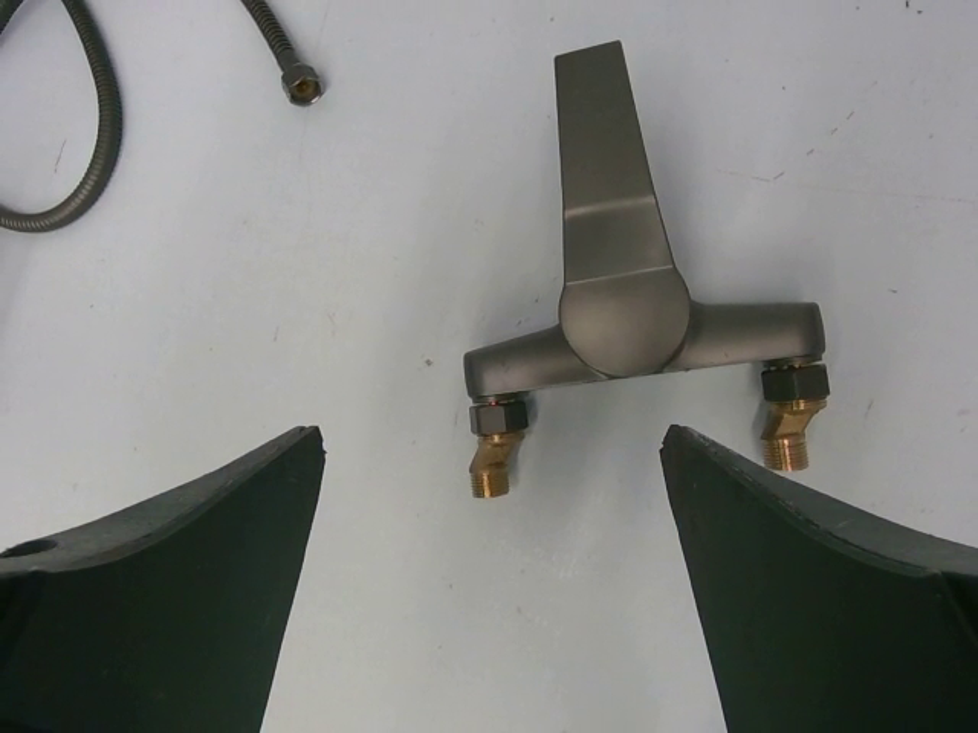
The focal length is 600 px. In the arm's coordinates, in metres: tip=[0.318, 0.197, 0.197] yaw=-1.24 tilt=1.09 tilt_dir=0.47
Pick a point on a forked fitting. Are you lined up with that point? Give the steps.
Forked fitting: at (630, 321)
Going straight down, the gripper lands at: (584, 460)
Offset right in the image: about 0.031 m
Offset up in the image: about 0.048 m
Image right, in the arm's axes = (cos(yaw), sin(yaw)) = (cos(-1.24), sin(-1.24)) = (0.325, -0.946)
Image up, in the arm's axes = (-sin(yaw), cos(yaw)) = (0.946, 0.325)
Move = offset right * image right + offset up * image up = 0.031 * (0.325, -0.946) + 0.048 * (0.946, 0.325) = (0.055, -0.014) m
New position = tip + move = (0.318, 0.197) + (0.055, -0.014) = (0.373, 0.183) m
Length of the move = sqrt(0.055^2 + (-0.014)^2) = 0.057 m
Lined up (within 0.02 m)? 0.057 >= 0.02, so no
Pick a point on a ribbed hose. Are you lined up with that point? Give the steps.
Ribbed hose: at (97, 176)
Going straight down, the gripper lands at: (584, 460)
Offset right in the image: about -0.332 m
Offset up in the image: about 0.201 m
Image right, in the arm's axes = (cos(yaw), sin(yaw)) = (cos(-1.24), sin(-1.24)) = (0.325, -0.946)
Image up, in the arm's axes = (-sin(yaw), cos(yaw)) = (0.946, 0.325)
Move = offset right * image right + offset up * image up = -0.332 * (0.325, -0.946) + 0.201 * (0.946, 0.325) = (0.082, 0.379) m
New position = tip + move = (0.318, 0.197) + (0.082, 0.379) = (0.400, 0.576) m
Length of the move = sqrt(0.082^2 + 0.379^2) = 0.388 m
Lined up (within 0.02 m)? 0.388 >= 0.02, so no
